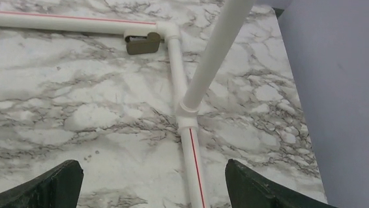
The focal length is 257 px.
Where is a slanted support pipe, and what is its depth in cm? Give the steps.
Location: (219, 40)
Opposite edges: (210, 35), (231, 44)
Size in the image = sqrt((231 - 210)^2 + (44 - 35)^2) = 23 px
Real size: about 2.3 cm
Distance = focal length * real size / size in the image = 257 * 2.3 / 23 = 25.7 cm
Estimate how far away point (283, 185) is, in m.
0.406
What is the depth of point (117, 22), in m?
0.463
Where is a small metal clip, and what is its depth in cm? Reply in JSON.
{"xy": [142, 42], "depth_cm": 45.6}
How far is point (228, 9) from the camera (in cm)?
23.6
